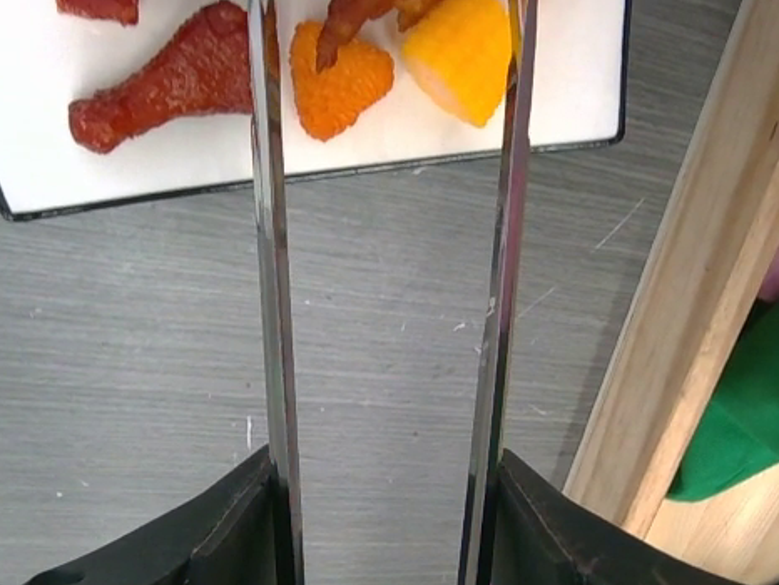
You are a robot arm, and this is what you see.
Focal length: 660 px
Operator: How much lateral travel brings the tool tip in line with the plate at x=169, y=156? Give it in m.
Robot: 0.071 metres to the left
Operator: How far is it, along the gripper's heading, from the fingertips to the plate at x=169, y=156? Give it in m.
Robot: 0.108 metres
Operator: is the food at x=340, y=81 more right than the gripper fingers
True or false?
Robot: False
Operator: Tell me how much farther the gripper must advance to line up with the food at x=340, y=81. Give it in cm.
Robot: 11.9 centimetres
